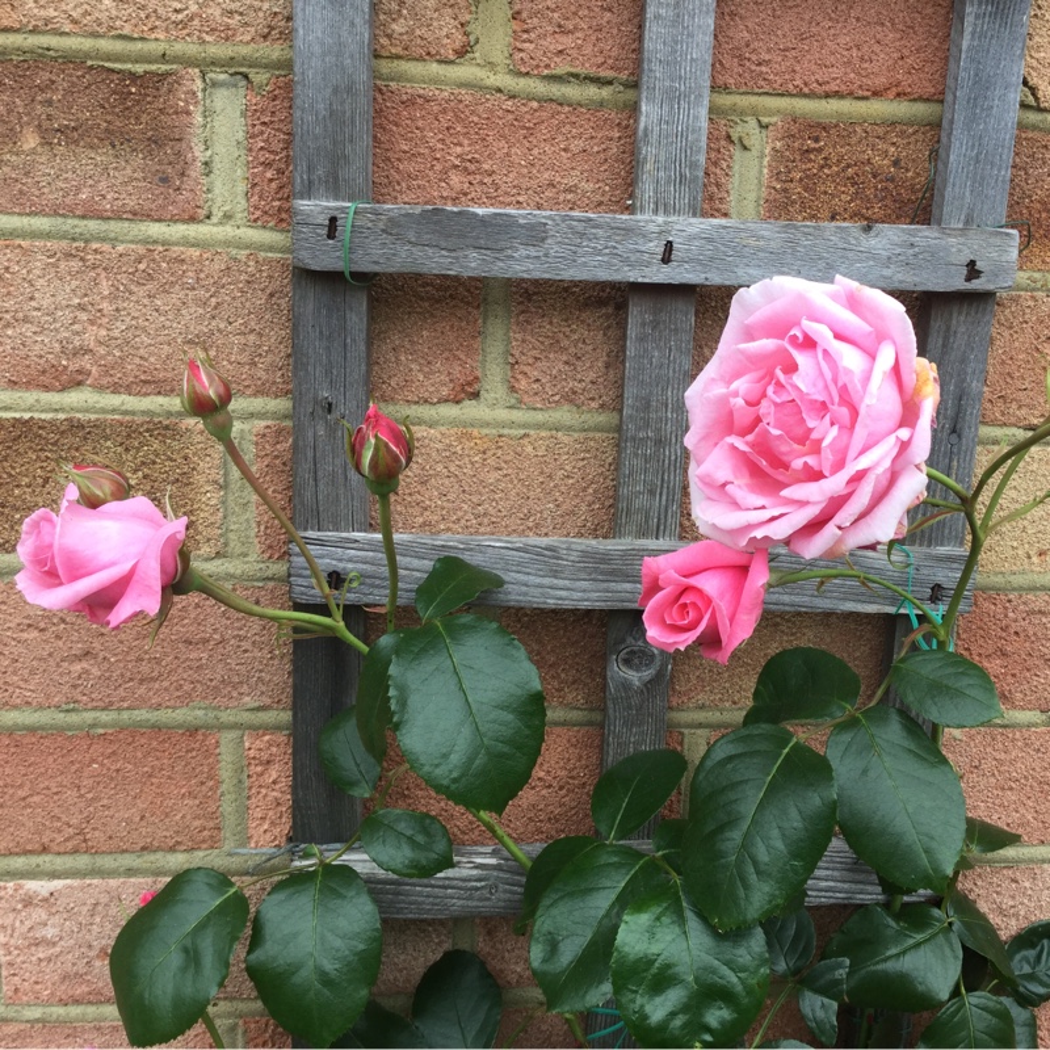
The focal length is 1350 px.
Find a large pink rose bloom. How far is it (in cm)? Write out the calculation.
Position in the image: (811, 419)
Endpoints: (777, 542), (845, 280)
Size in pixels = sqrt((845 - 777)**2 + (542 - 280)**2) = 271 px
Physical size ~ 8.9 cm
Distance from the camera = focal length * physical size / size in pixels = 1350 * 8.9 / 271 = 44.3 cm
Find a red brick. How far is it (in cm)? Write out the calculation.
Position in the image: (499, 152)
Endpoints: (376, 139), (630, 163)
Size in pixels = sqrt((630 - 376)**2 + (163 - 139)**2) = 255 px
Physical size ~ 11.9 cm
Distance from the camera = focal length * physical size / size in pixels = 1350 * 11.9 / 255 = 63.0 cm
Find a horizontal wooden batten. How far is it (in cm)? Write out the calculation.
Position in the image: (645, 248)
Endpoints: (293, 232), (1012, 259)
Size in pixels = sqrt((1012 - 293)**2 + (259 - 232)**2) = 720 px
Physical size ~ 32.2 cm
Distance from the camera = focal length * physical size / size in pixels = 1350 * 32.2 / 720 = 60.4 cm
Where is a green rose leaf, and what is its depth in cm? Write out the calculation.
Position in the image: (756, 823)
Endpoints: (725, 928), (782, 729)
Size in pixels = sqrt((782 - 725)**2 + (928 - 729)**2) = 207 px
Physical size ~ 7.8 cm
Distance from the camera = focal length * physical size / size in pixels = 1350 * 7.8 / 207 = 50.9 cm
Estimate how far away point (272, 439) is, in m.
0.644
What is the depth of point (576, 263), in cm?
60.3
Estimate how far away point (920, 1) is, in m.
0.631
